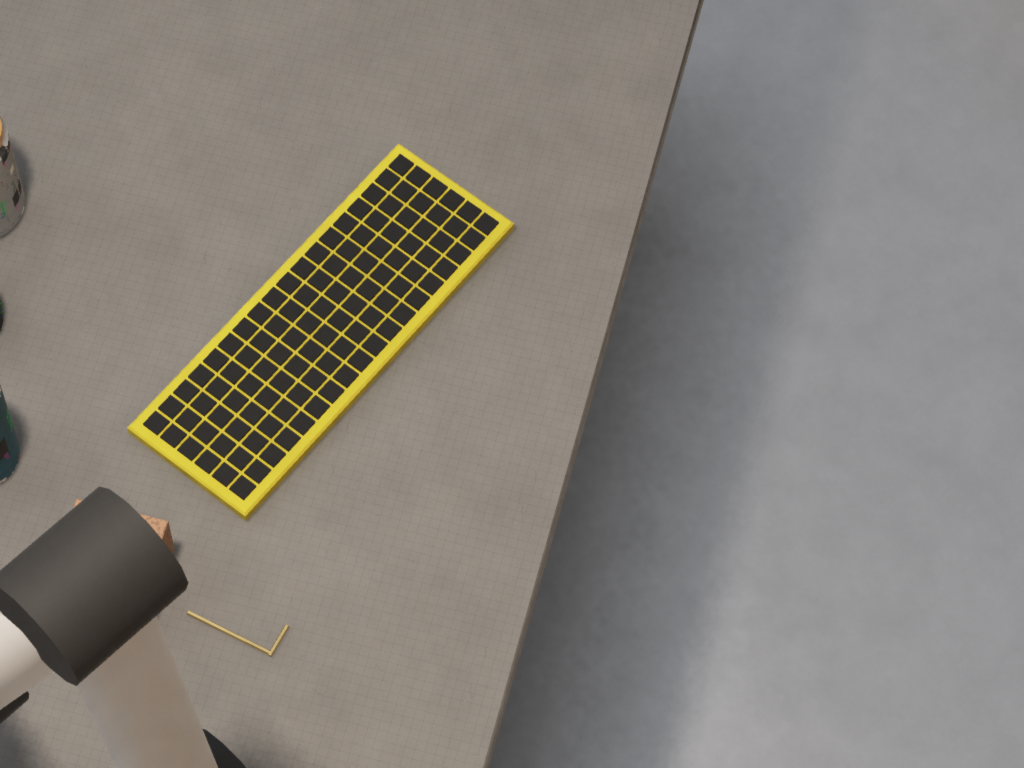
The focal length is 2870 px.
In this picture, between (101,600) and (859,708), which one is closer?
(101,600)

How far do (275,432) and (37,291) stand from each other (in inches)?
10.03

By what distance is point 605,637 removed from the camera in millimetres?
2992

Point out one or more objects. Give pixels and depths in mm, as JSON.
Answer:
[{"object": "hex key", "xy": [241, 638], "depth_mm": 2323}]

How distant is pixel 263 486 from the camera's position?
93.45 inches

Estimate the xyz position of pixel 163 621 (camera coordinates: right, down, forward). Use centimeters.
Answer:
(-28.3, 19.3, 233.3)

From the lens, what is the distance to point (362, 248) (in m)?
2.48

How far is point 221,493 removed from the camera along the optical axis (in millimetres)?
2370

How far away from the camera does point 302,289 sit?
2.46m

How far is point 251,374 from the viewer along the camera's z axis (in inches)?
95.17

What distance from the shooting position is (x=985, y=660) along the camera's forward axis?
2987mm

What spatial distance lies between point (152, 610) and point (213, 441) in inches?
22.78

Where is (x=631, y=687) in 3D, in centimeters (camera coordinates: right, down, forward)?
(12.4, 31.4, 296.8)

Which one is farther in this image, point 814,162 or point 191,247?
point 814,162

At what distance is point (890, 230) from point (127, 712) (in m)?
1.53

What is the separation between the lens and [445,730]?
90.32 inches

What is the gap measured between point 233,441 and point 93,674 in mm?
543
